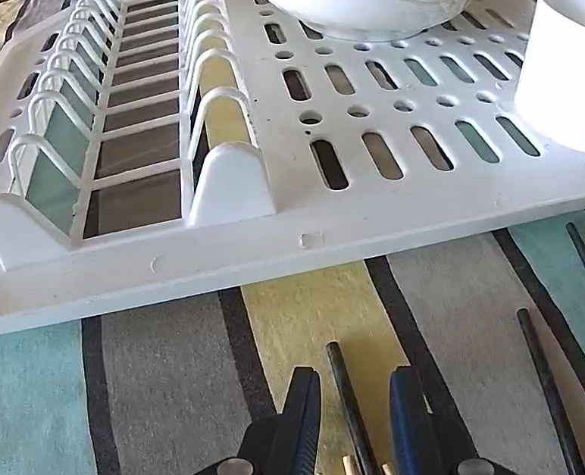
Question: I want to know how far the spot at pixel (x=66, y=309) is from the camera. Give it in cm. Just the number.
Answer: 14.2

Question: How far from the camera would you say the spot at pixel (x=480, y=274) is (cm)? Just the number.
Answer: 15.7

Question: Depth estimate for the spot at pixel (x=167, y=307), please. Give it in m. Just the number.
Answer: 0.155

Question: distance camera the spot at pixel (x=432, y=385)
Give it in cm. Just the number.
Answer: 13.3

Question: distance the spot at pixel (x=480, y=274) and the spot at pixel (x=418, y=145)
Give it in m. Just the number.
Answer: 0.066

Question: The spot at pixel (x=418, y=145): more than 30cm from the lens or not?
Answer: no

